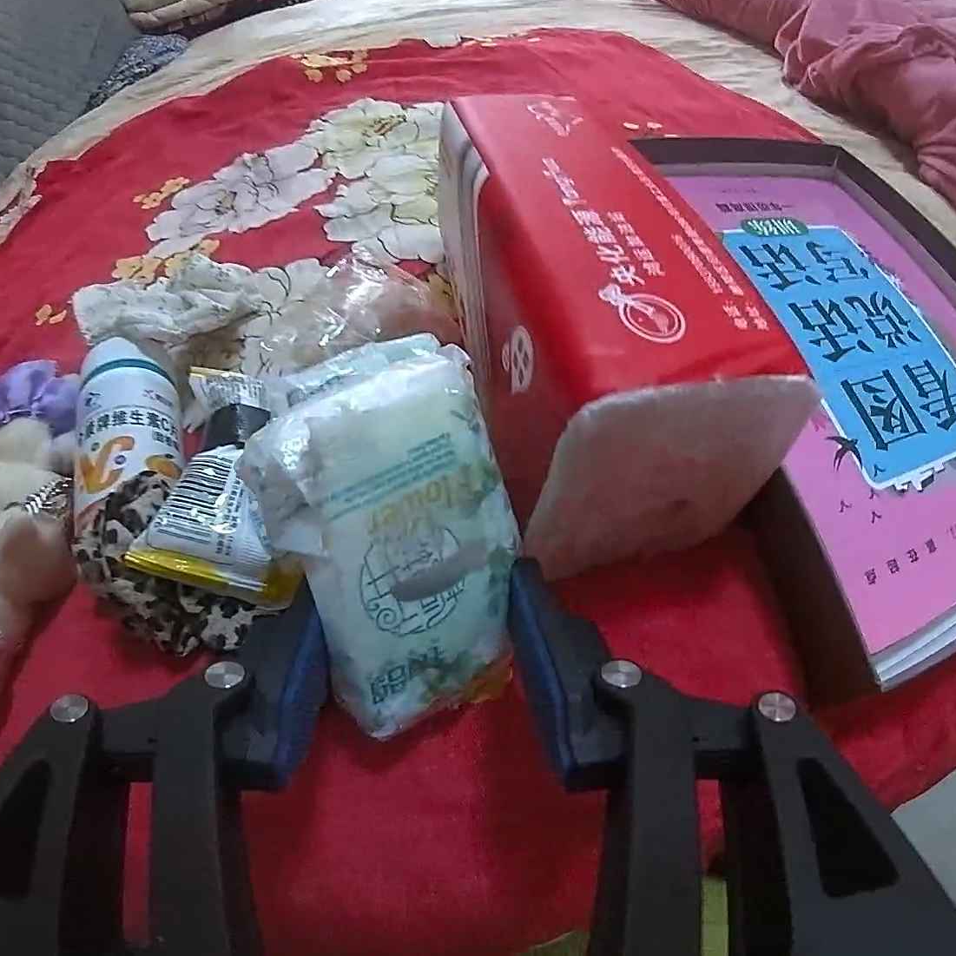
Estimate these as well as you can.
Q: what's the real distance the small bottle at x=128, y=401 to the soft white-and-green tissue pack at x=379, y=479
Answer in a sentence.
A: A string stretched from the small bottle at x=128, y=401 to the soft white-and-green tissue pack at x=379, y=479 would measure 13.4 centimeters.
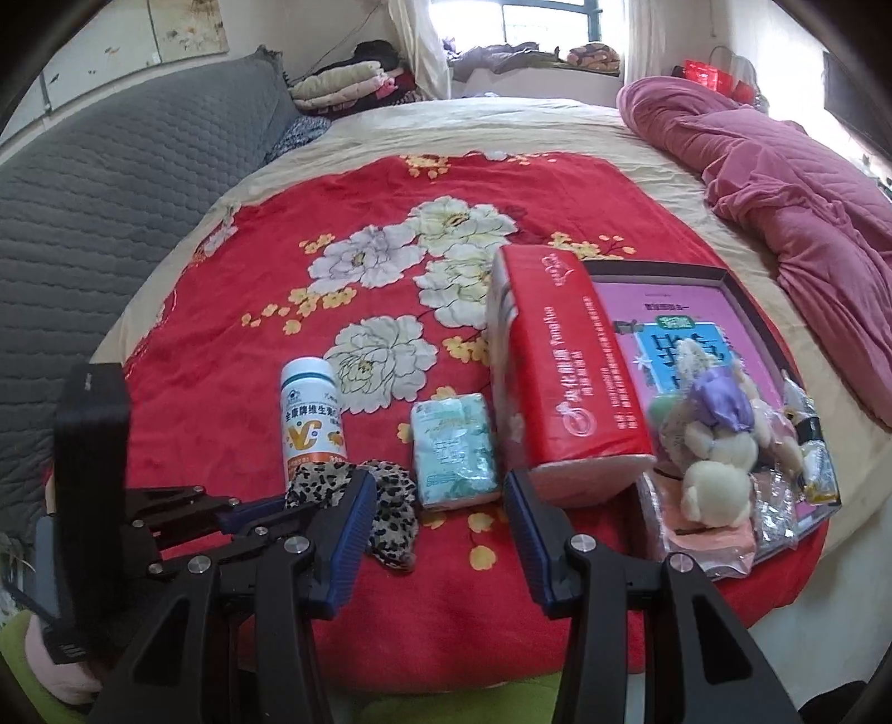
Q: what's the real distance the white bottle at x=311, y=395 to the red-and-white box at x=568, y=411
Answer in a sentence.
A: A string stretched from the white bottle at x=311, y=395 to the red-and-white box at x=568, y=411 would measure 18.1 centimeters.
